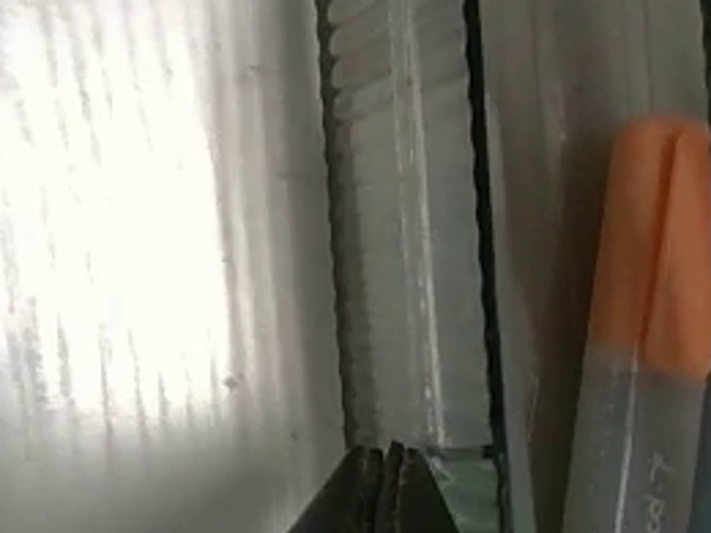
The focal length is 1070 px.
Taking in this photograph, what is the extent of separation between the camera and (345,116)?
0.568ft

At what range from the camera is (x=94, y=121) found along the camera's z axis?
0.170m

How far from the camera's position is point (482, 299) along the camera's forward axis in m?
0.144

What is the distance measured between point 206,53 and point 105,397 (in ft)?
0.187

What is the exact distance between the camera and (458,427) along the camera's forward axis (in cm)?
14.9

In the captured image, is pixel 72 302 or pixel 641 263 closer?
pixel 72 302

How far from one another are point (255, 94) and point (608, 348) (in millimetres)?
76

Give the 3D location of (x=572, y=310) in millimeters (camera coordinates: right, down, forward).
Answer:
(40, 8, 197)

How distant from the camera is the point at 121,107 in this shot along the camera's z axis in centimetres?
17.1

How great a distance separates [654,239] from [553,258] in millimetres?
19

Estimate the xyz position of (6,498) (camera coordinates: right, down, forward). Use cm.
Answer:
(-5.2, 3.5, 16.1)

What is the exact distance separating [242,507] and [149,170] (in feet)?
0.183

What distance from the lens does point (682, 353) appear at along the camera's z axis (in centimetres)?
18.6

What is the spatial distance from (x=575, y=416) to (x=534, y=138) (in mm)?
52

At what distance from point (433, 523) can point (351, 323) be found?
0.065 m

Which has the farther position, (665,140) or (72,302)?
(665,140)

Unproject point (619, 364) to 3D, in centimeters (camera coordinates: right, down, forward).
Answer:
(4.7, 1.8, 18.8)

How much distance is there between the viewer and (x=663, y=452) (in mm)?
185

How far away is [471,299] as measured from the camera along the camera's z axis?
14.5 cm

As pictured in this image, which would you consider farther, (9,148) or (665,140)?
(665,140)

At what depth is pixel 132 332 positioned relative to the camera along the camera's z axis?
0.169 metres
